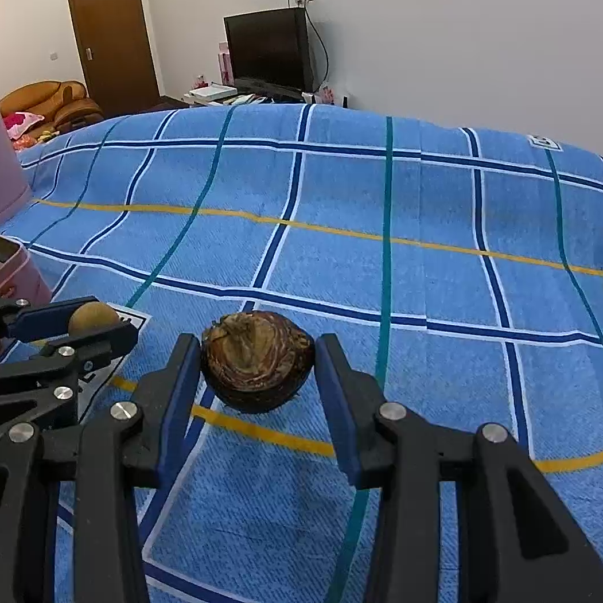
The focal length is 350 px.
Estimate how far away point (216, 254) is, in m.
0.25
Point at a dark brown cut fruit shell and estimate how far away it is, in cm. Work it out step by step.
Location: (258, 361)
Edges: (257, 310), (259, 413)
Span in the image = sqrt((259 - 257)**2 + (413 - 310)**2) = 103 px
Actual span ~ 3.6 cm
Depth = focal length * actual span / span in the image = 350 * 3.6 / 103 = 12.2 cm
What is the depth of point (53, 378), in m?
0.12
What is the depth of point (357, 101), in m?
1.51
